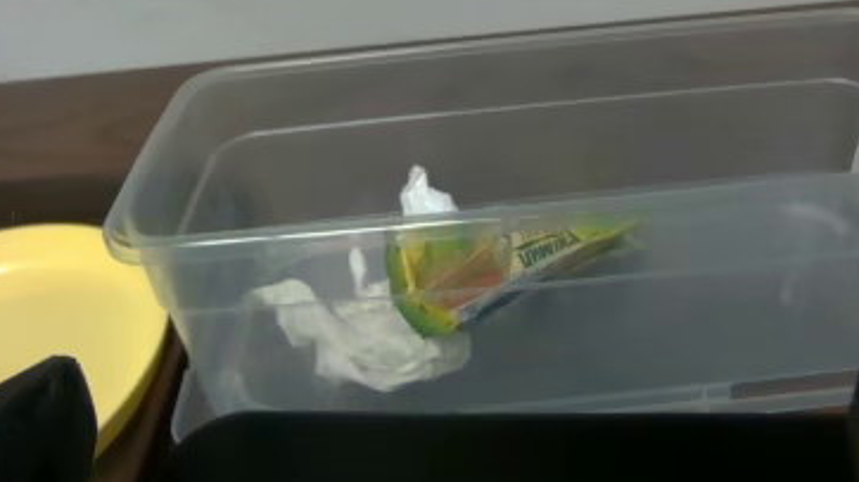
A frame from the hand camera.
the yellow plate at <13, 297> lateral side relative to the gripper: Left.
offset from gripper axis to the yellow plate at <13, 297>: 22 centimeters left / 16 centimeters down.
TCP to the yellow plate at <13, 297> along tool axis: 24 centimeters.
